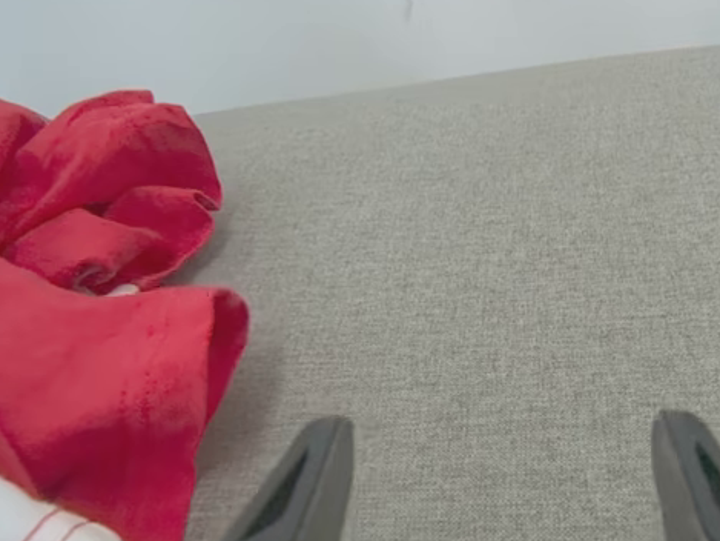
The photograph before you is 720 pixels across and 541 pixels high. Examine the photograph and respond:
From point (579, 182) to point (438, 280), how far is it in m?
0.072

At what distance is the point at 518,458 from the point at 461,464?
1.5 centimetres

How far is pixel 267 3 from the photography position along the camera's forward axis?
61.0cm

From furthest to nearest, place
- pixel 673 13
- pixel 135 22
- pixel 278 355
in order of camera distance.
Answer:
pixel 135 22, pixel 673 13, pixel 278 355

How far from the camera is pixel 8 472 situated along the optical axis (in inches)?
6.86

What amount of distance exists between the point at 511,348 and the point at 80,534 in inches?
4.66

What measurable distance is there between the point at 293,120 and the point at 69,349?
0.777ft

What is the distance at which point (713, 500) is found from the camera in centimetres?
8.1

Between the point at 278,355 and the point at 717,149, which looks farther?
the point at 717,149

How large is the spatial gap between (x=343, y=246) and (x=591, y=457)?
0.431 ft

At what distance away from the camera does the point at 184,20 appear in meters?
0.633

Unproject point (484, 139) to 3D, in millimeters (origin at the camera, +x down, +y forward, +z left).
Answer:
(-55, 327, -53)

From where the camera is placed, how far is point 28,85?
2.284ft

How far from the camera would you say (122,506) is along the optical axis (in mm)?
185

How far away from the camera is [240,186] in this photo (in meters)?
0.345

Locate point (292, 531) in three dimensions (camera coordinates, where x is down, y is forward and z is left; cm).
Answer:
(3.0, 8.6, 0.8)

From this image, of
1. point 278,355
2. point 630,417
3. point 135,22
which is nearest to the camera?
point 630,417

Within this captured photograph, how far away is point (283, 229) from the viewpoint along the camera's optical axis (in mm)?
299

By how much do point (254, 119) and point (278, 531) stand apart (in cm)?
36.0

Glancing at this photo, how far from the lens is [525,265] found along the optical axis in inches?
9.44

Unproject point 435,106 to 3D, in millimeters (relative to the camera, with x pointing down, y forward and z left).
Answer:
(-79, 385, -38)

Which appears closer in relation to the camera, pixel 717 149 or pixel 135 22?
pixel 717 149
